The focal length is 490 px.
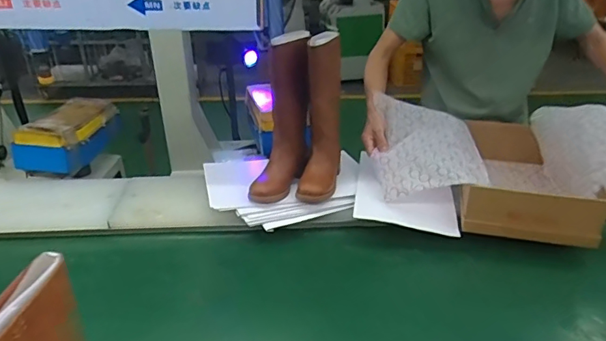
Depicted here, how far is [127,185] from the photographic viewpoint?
4.718 ft

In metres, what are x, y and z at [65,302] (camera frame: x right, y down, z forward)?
(-0.248, 0.139, 0.508)

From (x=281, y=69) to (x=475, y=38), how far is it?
0.639 meters

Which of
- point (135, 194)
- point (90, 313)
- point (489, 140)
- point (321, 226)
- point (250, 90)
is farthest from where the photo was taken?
point (250, 90)

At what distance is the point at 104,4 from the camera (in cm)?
60.9

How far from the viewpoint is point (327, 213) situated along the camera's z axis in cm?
127.8

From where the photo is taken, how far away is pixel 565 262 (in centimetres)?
114.3

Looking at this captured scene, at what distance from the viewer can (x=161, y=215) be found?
1285mm

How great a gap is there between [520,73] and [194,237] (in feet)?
3.725

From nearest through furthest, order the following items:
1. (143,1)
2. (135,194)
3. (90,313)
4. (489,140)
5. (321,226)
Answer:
(143,1)
(90,313)
(321,226)
(135,194)
(489,140)

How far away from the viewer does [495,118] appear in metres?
1.607

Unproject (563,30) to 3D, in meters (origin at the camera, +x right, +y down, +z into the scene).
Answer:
(0.803, -0.431, 1.498)

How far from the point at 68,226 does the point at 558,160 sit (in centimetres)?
132.6

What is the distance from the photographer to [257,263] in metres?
1.179

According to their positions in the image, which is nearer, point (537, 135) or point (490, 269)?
point (490, 269)

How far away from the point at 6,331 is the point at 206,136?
1.401 metres

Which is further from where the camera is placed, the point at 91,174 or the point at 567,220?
the point at 91,174

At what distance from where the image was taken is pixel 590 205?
3.554 ft

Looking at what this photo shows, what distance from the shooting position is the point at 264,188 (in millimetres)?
1274

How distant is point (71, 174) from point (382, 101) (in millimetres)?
981

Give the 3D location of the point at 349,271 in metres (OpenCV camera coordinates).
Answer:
(0.113, 0.246, 1.181)

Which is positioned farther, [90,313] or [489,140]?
[489,140]

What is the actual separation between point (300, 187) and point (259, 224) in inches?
5.84
